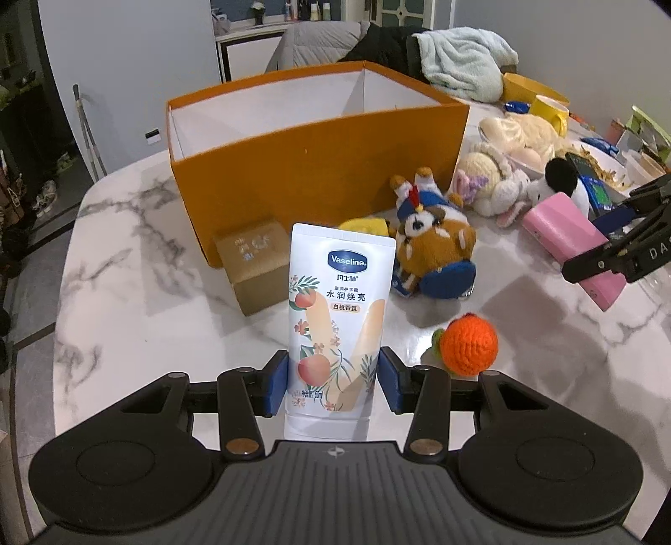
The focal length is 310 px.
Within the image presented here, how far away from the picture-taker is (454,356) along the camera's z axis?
0.191m

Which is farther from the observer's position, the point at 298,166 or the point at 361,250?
the point at 298,166

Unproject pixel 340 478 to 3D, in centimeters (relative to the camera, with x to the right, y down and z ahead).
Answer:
(0.1, 3.8, 5.1)

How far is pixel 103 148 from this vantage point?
130.7 cm

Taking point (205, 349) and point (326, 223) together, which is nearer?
point (205, 349)

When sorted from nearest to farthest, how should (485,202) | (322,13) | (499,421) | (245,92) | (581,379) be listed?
(499,421) → (581,379) → (485,202) → (245,92) → (322,13)

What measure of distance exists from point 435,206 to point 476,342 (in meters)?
0.125

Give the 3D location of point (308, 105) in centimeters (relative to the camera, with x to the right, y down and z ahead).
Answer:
(-4.0, -25.9, 41.1)

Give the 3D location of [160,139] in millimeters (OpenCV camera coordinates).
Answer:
(-1033, -832, 1509)

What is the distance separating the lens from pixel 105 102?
3.714ft

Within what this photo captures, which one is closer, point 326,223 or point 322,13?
point 326,223

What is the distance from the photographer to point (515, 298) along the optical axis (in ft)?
0.861

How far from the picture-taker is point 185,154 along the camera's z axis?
0.374 metres

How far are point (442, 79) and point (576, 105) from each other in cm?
51.9

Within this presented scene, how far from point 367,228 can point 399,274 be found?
5.3 cm

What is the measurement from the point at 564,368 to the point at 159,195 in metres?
0.507

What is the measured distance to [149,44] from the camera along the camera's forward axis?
3.449 feet

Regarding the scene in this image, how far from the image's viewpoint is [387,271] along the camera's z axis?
0.138m

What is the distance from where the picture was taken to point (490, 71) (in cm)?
57.1

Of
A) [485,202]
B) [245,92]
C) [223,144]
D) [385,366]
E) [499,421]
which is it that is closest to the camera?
[499,421]

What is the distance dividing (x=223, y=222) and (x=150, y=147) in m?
1.765

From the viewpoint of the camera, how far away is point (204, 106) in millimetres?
339

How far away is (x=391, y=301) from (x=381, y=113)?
0.162 metres
